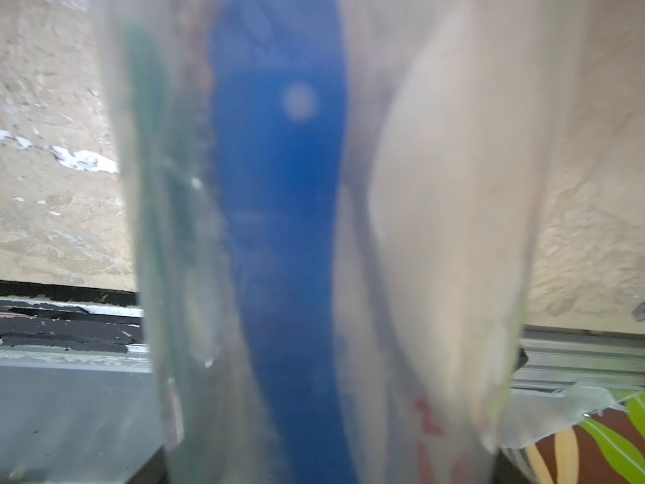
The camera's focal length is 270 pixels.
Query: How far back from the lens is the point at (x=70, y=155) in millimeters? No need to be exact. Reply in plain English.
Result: Maybe 127 mm.
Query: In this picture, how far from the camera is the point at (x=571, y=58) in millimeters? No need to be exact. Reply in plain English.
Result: Maybe 109 mm.
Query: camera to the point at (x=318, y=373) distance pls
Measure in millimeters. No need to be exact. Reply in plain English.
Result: Depth: 160 mm.
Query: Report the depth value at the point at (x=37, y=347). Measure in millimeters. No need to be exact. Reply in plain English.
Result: Close to 226 mm.
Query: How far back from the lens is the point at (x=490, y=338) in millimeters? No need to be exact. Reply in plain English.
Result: 220 mm from the camera.
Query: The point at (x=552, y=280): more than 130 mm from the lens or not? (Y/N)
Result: Y
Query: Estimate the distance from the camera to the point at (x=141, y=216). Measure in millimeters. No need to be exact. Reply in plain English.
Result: Around 147 mm.
